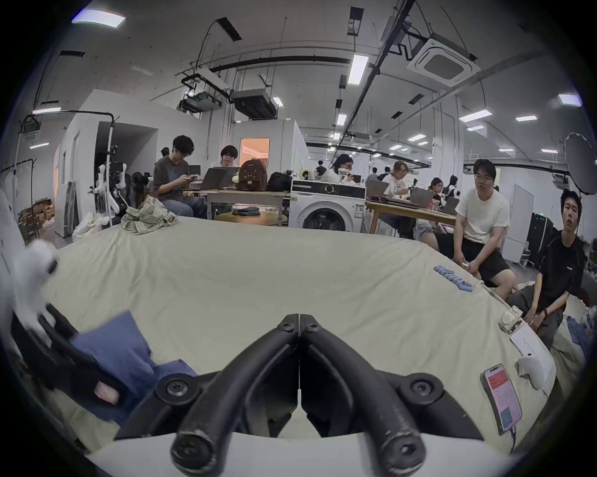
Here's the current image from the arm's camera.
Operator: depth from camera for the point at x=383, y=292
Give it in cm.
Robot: The camera is 42.2 cm from the point at x=383, y=292.
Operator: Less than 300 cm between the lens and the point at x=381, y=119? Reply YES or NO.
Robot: NO
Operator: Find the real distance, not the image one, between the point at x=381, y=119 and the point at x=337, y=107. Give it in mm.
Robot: They're about 2118 mm apart.
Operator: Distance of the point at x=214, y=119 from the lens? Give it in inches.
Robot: About 189.3 in from the camera.
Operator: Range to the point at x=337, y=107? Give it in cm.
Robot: It's about 580.7 cm away.
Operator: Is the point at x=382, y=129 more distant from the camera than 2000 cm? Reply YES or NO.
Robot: NO
